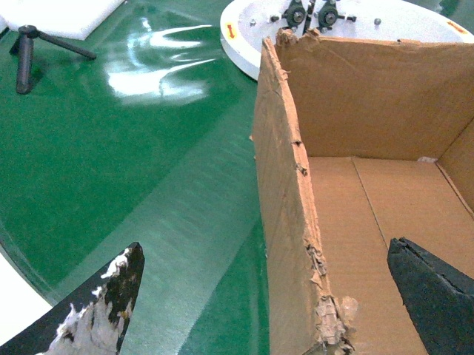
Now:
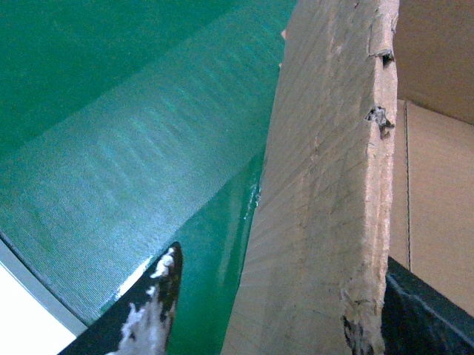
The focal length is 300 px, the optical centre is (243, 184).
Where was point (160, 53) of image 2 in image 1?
[168, 170]
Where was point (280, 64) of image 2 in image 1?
[254, 156]
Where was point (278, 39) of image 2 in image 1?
[248, 140]
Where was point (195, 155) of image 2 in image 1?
[211, 234]
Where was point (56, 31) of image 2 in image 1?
[94, 174]
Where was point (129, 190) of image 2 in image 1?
[169, 271]
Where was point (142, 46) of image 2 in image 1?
[155, 169]
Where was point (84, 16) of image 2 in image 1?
[111, 160]
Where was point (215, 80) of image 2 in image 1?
[212, 178]
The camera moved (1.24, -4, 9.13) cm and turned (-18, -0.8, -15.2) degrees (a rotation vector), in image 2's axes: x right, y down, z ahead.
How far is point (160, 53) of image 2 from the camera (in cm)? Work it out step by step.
Match in image 1: (168, 170)
Lens distortion: small
With the camera's turn undone = (168, 170) rotated by (18, 0.8, 15.2) degrees = (187, 51)
Shift in x = 187 - 160 = 27 px
Pixels from centre = 187 - 243 = -56 px
Depth = (focal length × move right - pixels from centre × move ahead) / shift = (300 × 1.24 - (-56) × 9.13) / 27 = (372 - (-511.28)) / 27 = 883.28 / 27 = 32.7 cm
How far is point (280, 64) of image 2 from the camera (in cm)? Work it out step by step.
Match in image 1: (254, 156)
Lens distortion: small
With the camera's turn undone = (254, 156) rotated by (18, 0.8, 15.2) degrees = (280, 61)
Shift in y = 61 - 64 = -3 px, too small to triangulate
Estimated depth ≈ 34.6 cm
